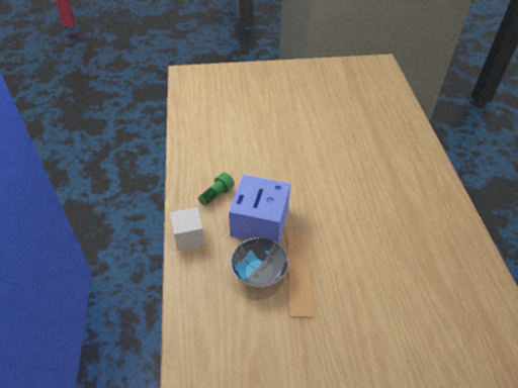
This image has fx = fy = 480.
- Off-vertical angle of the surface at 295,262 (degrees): 90
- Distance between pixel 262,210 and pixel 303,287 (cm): 12.4
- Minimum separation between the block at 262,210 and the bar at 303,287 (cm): 0.7
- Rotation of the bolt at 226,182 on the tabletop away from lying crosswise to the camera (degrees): 51
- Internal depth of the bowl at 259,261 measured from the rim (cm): 2.6
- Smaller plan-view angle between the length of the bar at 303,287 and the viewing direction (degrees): 0
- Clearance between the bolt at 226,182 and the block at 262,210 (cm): 2.5
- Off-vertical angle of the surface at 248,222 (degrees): 0
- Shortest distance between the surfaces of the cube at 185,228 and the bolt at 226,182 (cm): 3.0
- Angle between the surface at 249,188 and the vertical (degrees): 90
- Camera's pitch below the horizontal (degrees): 48
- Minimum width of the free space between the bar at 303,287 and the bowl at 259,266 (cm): 1.4
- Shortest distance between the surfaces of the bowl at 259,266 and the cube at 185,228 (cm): 5.5
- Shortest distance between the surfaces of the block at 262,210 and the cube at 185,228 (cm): 4.0
